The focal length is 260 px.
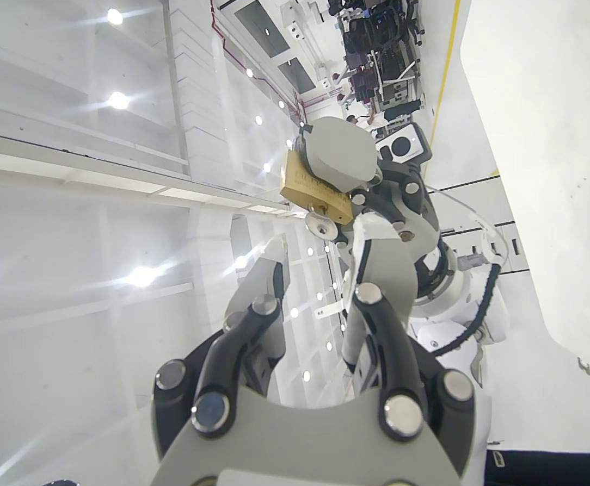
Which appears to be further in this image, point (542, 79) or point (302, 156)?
point (542, 79)

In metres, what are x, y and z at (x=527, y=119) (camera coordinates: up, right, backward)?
(0.181, 0.342, -0.347)

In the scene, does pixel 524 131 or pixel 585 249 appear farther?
pixel 524 131

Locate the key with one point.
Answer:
(323,227)

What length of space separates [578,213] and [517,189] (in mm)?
172

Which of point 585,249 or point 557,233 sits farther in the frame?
point 557,233

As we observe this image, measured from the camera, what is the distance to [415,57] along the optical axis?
4.150 metres

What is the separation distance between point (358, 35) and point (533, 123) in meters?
4.819

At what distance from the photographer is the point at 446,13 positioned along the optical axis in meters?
2.286

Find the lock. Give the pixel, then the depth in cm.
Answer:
(315, 187), 15.1 cm

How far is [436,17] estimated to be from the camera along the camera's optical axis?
260.8 cm

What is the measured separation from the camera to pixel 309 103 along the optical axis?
6.675 metres

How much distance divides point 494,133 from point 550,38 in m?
0.250

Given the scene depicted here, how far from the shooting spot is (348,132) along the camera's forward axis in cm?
16.5

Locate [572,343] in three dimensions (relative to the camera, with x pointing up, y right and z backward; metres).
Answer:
(-0.161, 0.442, -0.376)

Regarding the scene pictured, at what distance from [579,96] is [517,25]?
146 millimetres

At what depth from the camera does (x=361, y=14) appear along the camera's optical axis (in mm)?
3650

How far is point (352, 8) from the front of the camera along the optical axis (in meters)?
3.559

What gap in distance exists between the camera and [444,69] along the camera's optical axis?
9.396ft
